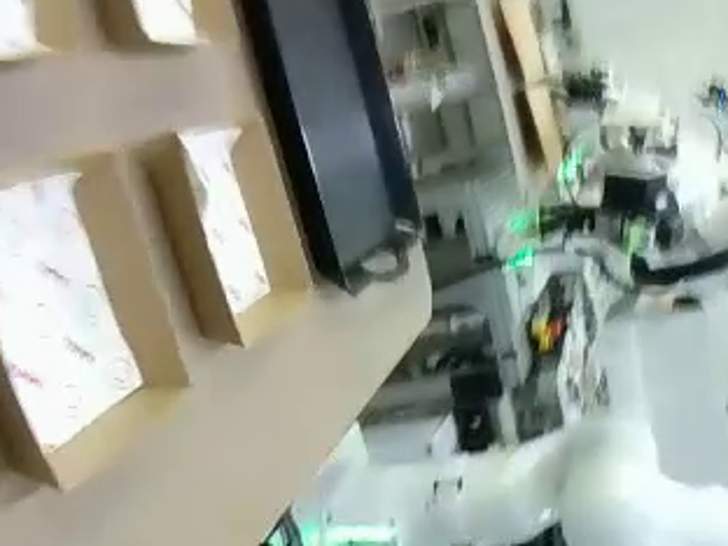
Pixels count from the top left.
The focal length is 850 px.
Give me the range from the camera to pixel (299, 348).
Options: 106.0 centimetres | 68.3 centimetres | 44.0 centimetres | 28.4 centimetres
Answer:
68.3 centimetres
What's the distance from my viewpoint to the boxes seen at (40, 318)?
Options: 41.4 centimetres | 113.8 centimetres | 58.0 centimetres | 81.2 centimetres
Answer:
41.4 centimetres
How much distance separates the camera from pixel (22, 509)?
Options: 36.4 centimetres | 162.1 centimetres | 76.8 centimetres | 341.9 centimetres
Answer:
36.4 centimetres
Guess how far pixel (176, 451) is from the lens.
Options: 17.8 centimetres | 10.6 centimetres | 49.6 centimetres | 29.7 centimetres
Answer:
49.6 centimetres
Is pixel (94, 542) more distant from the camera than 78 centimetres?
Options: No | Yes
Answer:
No
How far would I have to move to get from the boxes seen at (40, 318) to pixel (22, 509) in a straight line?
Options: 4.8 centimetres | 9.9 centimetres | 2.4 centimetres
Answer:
9.9 centimetres
